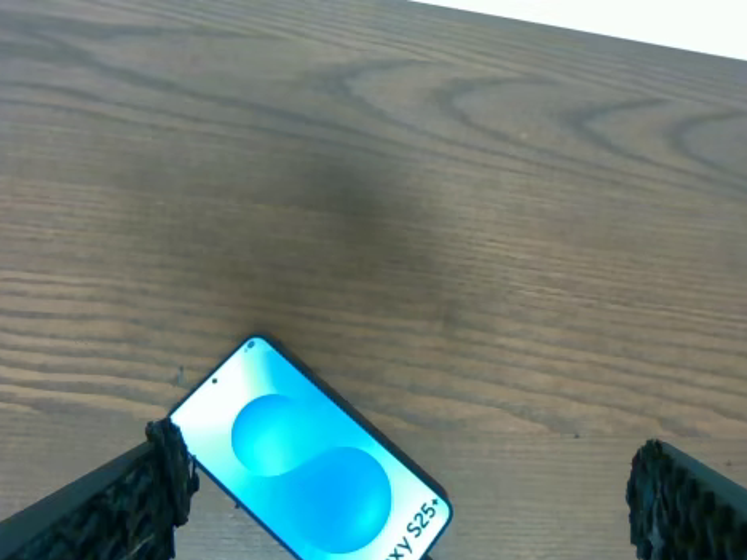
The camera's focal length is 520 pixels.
need to line up on the phone at <331, 487>, how much each way
In cm, please. Roughly is fine. Spell it out.
left: four centimetres and down: fifteen centimetres

How far must the end effector move forward until its tips are level with the phone at <331, 487>, in cm? Roughly is fine. Spell it out.
fourteen centimetres

